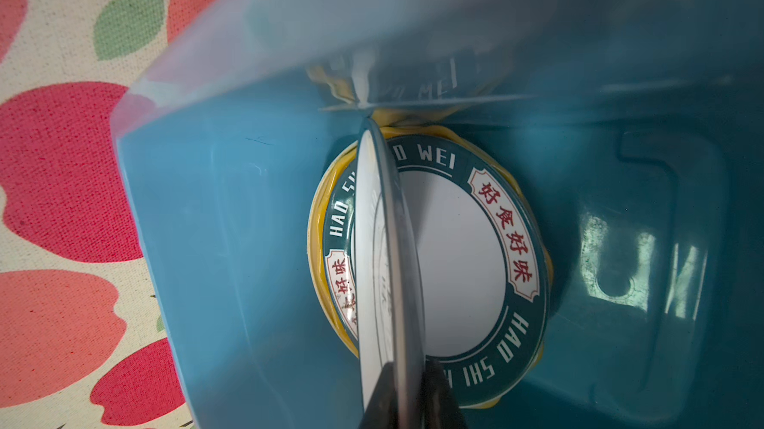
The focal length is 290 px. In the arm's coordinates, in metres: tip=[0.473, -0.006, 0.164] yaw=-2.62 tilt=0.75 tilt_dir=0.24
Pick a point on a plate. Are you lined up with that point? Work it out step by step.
Plate: at (368, 256)
Where the gripper would land, going straight down: (523, 268)
Offset right in the picture ≈ -0.061 m
Offset up in the picture ≈ 0.011 m
Picture right, in the arm's axes = (cos(yaw), sin(yaw)) = (cos(-2.62), sin(-2.62)) = (-0.867, -0.498)
Picture up, in the arm's axes = (-sin(yaw), cos(yaw)) = (0.498, -0.867)
Move = offset right × picture right + offset up × picture up = -0.061 × (-0.867, -0.498) + 0.011 × (0.498, -0.867) = (0.058, 0.021) m
Goal = tip + move = (0.473, -0.006) + (0.058, 0.021) = (0.531, 0.015) m
Distance to move = √(0.058² + 0.021²) = 0.062 m
Lined up (within 0.02 m)? 0.062 ≥ 0.02, so no
